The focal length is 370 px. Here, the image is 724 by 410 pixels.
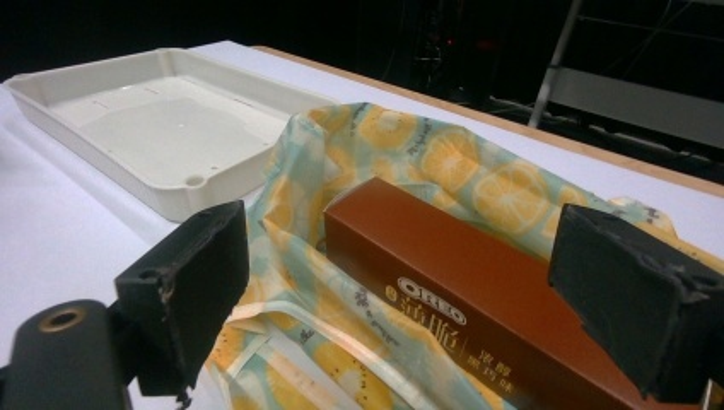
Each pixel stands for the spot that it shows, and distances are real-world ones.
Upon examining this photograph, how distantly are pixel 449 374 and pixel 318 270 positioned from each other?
0.214 ft

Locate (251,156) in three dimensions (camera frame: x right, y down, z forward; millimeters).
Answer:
(-88, -39, 297)

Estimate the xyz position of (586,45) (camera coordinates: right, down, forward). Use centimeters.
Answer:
(93.2, -66.0, 152.5)

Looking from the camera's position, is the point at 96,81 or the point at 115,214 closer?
the point at 115,214

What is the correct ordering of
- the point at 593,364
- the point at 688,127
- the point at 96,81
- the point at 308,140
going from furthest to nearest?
the point at 688,127 → the point at 96,81 → the point at 308,140 → the point at 593,364

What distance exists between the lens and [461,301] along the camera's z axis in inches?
6.90

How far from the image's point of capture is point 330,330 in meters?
0.19

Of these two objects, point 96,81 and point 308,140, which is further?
point 96,81

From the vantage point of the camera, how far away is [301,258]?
0.16 metres

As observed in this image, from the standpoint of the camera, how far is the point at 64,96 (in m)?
0.43

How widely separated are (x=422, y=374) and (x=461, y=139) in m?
0.18

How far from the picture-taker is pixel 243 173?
297mm

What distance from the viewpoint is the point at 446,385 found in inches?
5.02

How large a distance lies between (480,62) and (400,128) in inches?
73.30

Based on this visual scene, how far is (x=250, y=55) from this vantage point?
63.4 cm

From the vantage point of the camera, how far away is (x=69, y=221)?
28.3 centimetres

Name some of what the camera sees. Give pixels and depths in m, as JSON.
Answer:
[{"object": "box", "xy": [461, 299], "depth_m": 0.175}]

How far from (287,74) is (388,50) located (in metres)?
1.19
